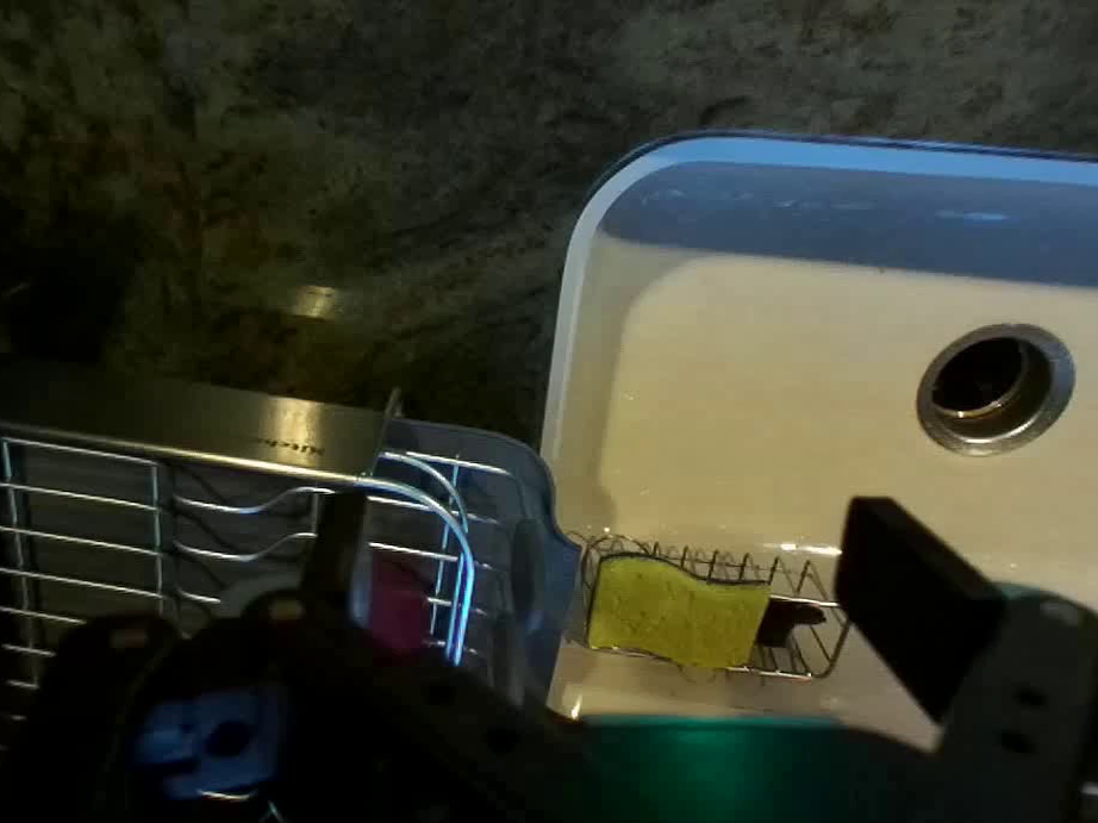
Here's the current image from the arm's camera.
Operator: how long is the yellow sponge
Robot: Approx. 115 mm
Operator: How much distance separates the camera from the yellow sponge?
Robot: Approx. 610 mm
